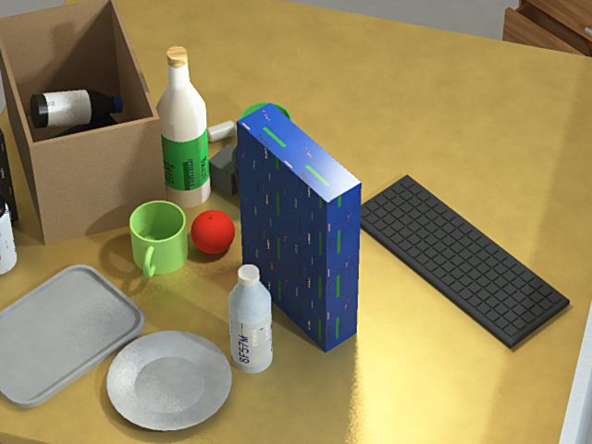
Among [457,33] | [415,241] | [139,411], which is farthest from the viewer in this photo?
[457,33]

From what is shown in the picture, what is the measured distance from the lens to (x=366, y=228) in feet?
9.341

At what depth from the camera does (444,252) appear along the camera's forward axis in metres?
2.804

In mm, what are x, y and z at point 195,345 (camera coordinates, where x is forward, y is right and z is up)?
(2689, -150, -184)

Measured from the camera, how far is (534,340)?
2707mm

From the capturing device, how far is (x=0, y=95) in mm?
4106

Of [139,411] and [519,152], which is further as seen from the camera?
[519,152]

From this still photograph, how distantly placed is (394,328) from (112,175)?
0.494 metres

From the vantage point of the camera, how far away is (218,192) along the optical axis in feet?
9.569

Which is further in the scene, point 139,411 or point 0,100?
point 0,100

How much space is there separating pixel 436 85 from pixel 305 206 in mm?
654

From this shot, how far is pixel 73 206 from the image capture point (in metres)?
2.799

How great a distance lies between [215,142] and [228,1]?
0.359m

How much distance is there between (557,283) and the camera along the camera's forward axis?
2783 mm

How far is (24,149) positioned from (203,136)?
0.280m

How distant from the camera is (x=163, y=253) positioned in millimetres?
2766

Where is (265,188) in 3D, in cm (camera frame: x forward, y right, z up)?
(258.5, -4.3, 4.8)
